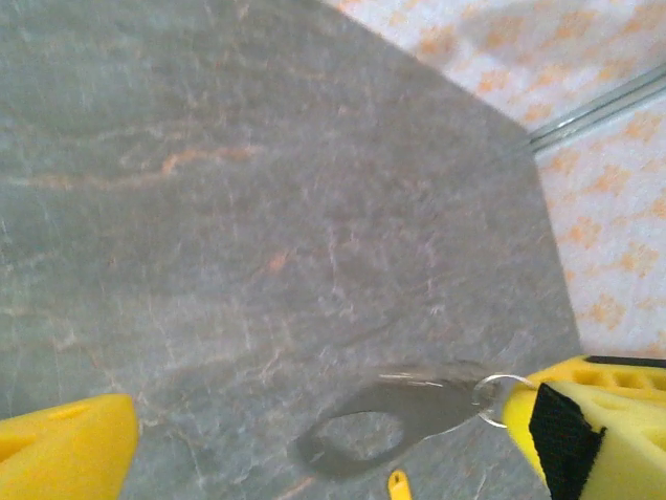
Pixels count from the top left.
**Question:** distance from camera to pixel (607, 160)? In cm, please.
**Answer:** 71.3 cm

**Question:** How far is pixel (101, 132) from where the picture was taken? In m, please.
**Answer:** 0.286 m

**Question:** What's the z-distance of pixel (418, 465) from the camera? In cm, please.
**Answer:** 37.4 cm

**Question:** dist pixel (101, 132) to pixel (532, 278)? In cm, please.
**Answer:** 58.4 cm

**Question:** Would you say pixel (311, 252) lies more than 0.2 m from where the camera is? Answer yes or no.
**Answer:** yes

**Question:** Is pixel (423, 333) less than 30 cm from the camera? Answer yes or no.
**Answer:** no

